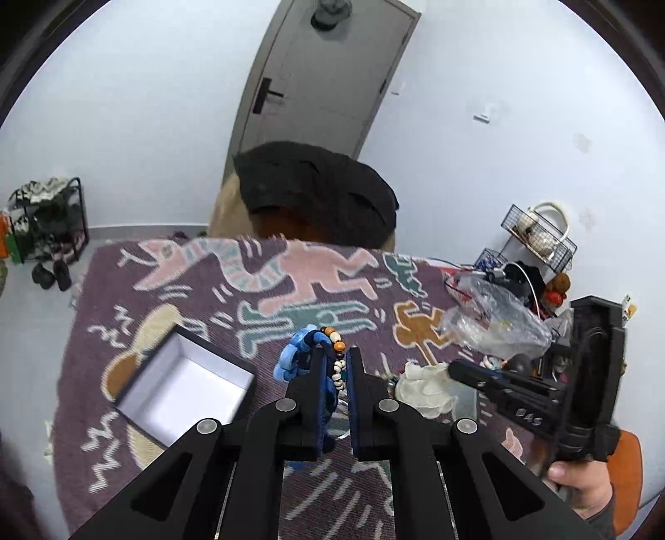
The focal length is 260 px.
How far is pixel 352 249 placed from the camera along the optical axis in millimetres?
528

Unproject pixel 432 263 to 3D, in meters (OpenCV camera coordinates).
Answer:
(0.291, -0.077, 0.721)

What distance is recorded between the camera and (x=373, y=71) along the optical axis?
1.228 m

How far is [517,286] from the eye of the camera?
0.503 m

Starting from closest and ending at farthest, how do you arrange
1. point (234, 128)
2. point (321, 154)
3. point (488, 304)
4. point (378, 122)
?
point (488, 304) < point (321, 154) < point (234, 128) < point (378, 122)

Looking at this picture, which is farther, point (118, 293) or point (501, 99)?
point (501, 99)

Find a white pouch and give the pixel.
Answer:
(423,386)

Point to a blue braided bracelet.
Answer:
(297,359)

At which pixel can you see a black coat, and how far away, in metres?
(315, 195), 0.646 metres

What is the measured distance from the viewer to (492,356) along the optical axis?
443 millimetres

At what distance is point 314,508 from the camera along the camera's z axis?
187mm

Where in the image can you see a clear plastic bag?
(491, 320)

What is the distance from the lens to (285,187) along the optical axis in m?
0.576

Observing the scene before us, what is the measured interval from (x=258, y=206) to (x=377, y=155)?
4.137 ft

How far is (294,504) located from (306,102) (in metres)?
1.748

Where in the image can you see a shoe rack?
[45, 224]

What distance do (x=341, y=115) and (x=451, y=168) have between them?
85.7 cm

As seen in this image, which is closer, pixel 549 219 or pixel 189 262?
pixel 189 262

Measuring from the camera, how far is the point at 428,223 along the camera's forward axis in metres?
1.200

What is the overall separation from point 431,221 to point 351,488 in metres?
1.209

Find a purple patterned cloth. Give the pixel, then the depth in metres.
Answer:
(332, 283), 0.480 metres

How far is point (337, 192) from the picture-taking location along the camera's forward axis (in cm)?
66.0

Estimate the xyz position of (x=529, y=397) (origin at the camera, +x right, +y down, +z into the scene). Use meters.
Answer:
(0.144, 0.080, 0.136)
